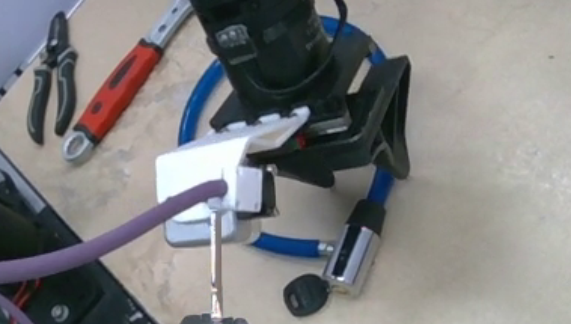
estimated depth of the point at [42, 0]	768 millimetres
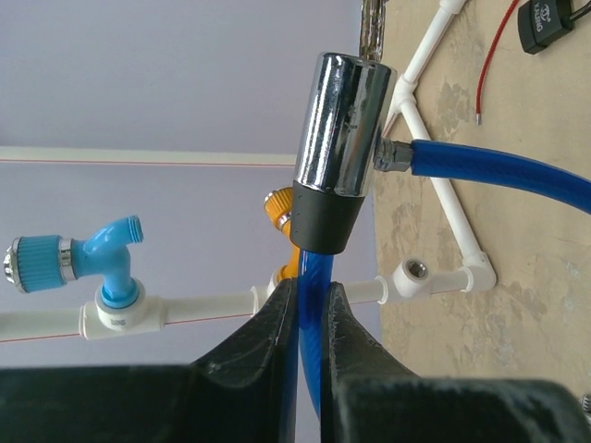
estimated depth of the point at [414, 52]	686 millimetres
